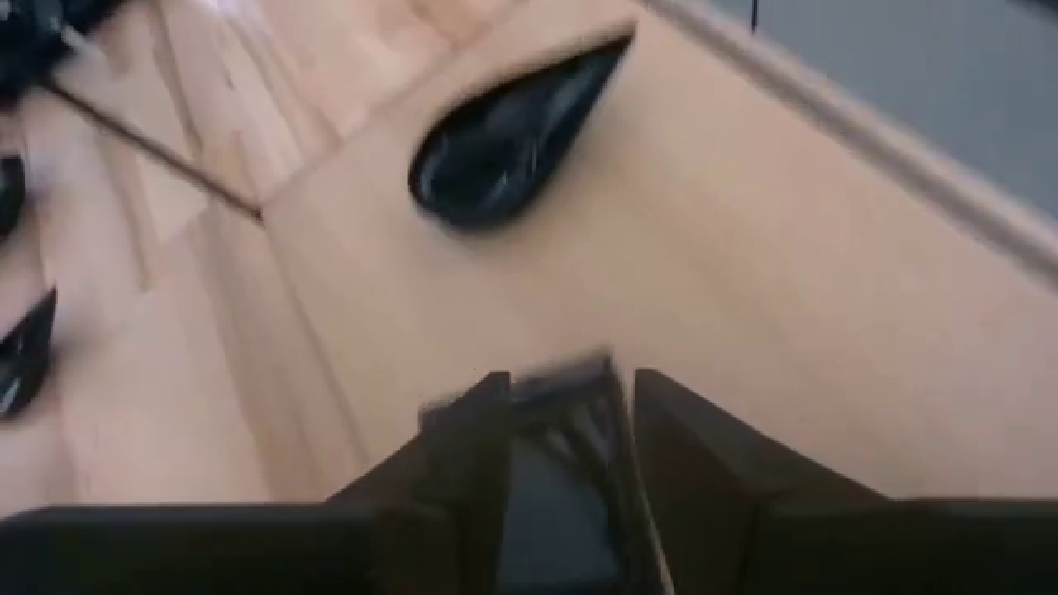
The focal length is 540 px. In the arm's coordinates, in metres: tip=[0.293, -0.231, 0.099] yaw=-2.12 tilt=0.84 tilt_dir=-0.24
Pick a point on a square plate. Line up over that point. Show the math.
Square plate: pixel (559, 471)
Going straight down, the gripper lands at: (620, 436)
Offset right in the picture ≈ -0.018 m
Offset up in the picture ≈ -0.009 m
Picture right, in the arm's axes = (cos(yaw), sin(yaw)) = (cos(-2.12), sin(-2.12)) = (-0.522, -0.853)
Picture up, in the arm's axes = (-sin(yaw), cos(yaw)) = (0.853, -0.522)
Move = offset right · picture right + offset up · picture up = -0.018 · (-0.522, -0.853) + (-0.009) · (0.853, -0.522) = (0.002, 0.020) m
New position = tip + move = (0.293, -0.231) + (0.002, 0.020) = (0.295, -0.211) m
Length of the move = √(0.002² + 0.020²) = 0.02010 m
Lined up before moving (within 0.02 m)? 0.02010 ≥ 0.02, so no
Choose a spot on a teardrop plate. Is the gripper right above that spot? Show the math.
Teardrop plate: pixel (514, 134)
Going straight down, the gripper lands at: (620, 436)
Offset right in the picture ≈ -0.031 m
Offset up in the picture ≈ 0.112 m
Picture right, in the arm's axes = (cos(yaw), sin(yaw)) = (cos(-2.12), sin(-2.12)) = (-0.522, -0.853)
Picture up, in the arm's axes = (-sin(yaw), cos(yaw)) = (0.853, -0.522)
Move = offset right · picture right + offset up · picture up = -0.031 · (-0.522, -0.853) + 0.112 · (0.853, -0.522) = (0.112, -0.032) m
New position = tip + move = (0.293, -0.231) + (0.112, -0.032) = (0.405, -0.263) m
Length of the move = √(0.112² + (-0.032)²) = 0.116 m
Lined up (within 0.02 m)? 0.116 ≥ 0.02, so no
